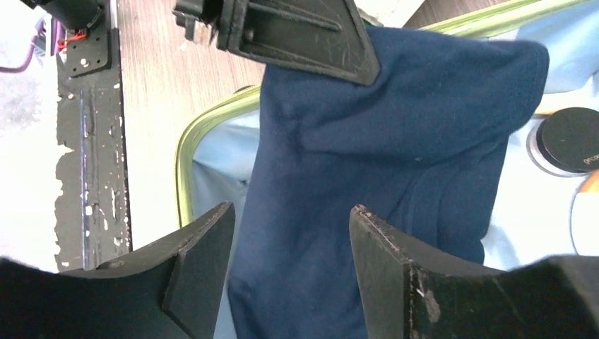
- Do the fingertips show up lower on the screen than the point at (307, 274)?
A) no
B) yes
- A) no
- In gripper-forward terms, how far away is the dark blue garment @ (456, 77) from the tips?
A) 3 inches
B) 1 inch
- A) 3 inches
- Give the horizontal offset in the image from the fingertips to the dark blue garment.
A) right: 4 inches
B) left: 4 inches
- A) right: 4 inches
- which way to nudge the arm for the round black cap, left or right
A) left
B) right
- B) right
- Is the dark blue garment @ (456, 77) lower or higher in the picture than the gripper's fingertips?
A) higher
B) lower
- A) higher
